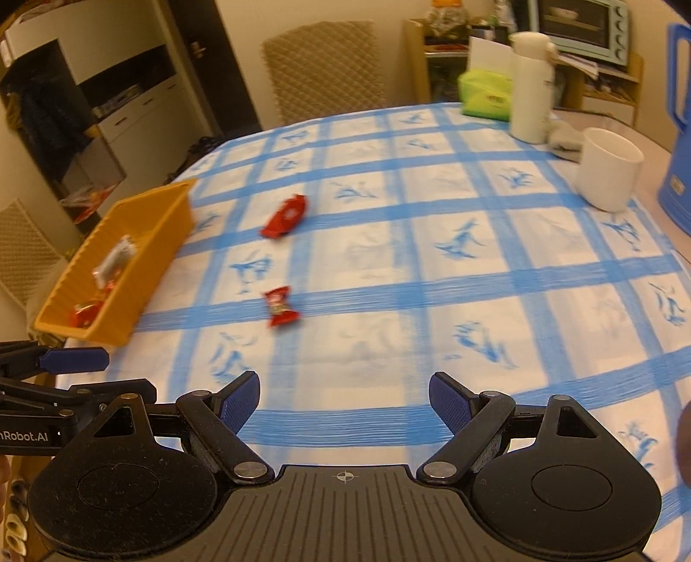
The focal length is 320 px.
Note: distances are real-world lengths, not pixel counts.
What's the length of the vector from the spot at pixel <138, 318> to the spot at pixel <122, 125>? ~234.1 centimetres
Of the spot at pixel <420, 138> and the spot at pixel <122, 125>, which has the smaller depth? The spot at pixel <420, 138> sits closer.
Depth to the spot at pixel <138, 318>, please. Close to 34.8 centimetres.
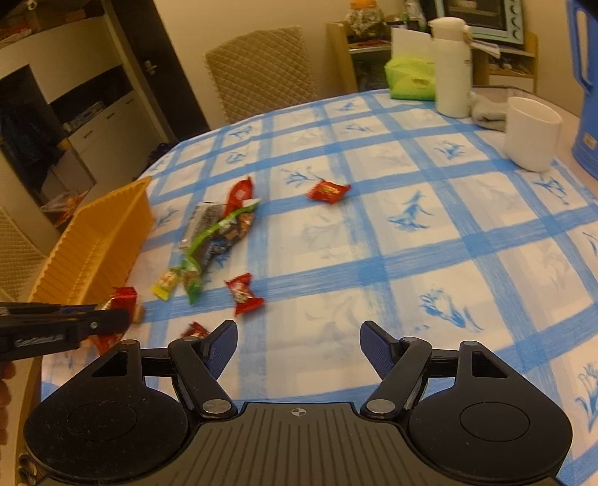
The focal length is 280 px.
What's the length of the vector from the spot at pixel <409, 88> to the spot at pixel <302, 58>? ~73.1 centimetres
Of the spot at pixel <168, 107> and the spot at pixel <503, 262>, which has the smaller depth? The spot at pixel <503, 262> sits closer.
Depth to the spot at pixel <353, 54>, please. Close to 78.3 centimetres.
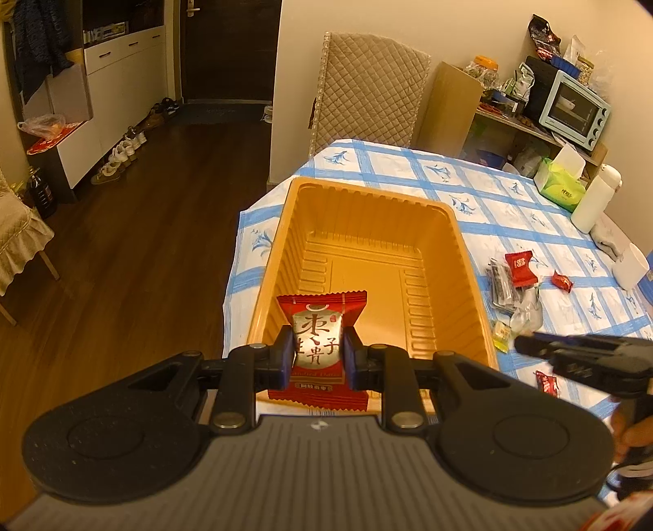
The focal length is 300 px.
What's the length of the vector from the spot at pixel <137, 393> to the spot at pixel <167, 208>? ~168.6 centimetres
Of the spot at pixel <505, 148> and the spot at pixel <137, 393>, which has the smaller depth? The spot at pixel <137, 393> sits closer.
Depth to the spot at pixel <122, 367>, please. Close to 91.2 centimetres.
